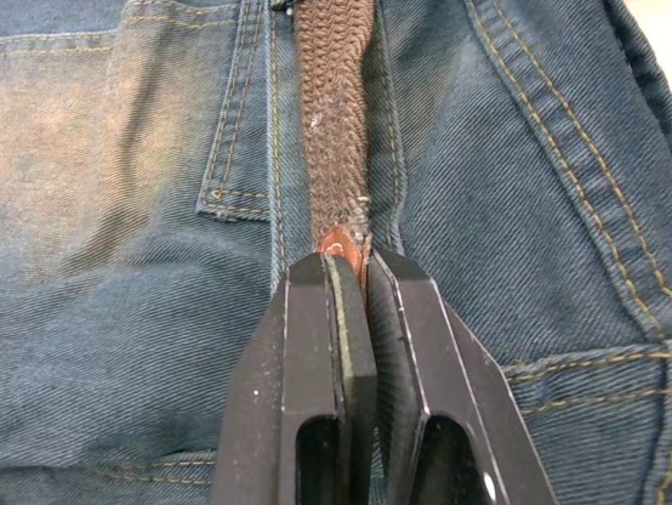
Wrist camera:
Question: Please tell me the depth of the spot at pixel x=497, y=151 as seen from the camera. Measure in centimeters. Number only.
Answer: 11.7

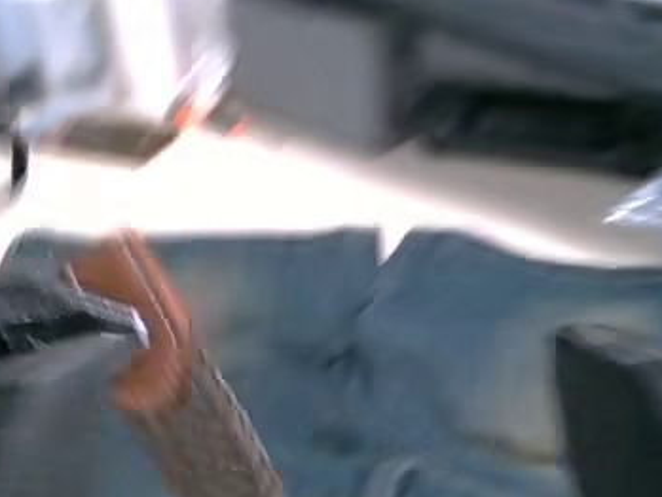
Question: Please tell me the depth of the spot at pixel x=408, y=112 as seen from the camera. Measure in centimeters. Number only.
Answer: 53.9

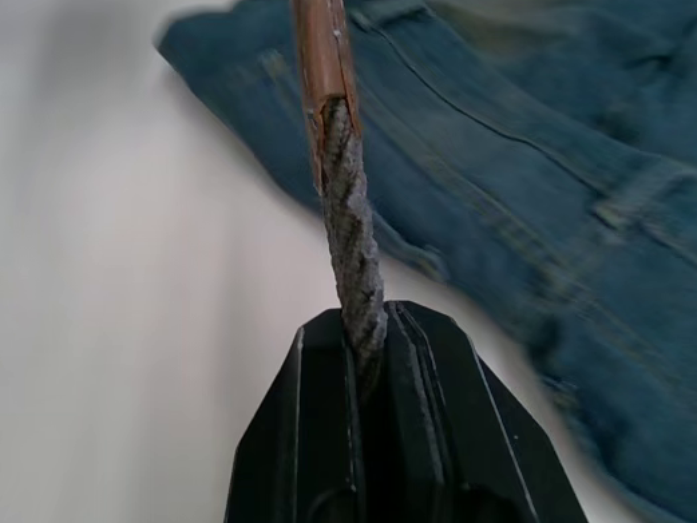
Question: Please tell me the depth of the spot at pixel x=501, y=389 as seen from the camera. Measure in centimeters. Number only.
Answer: 6.6

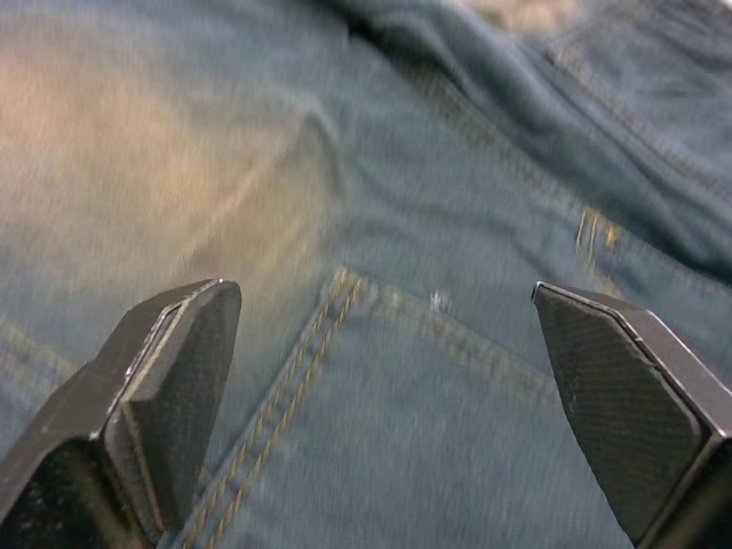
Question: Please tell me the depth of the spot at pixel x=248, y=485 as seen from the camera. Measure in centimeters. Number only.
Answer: 13.7

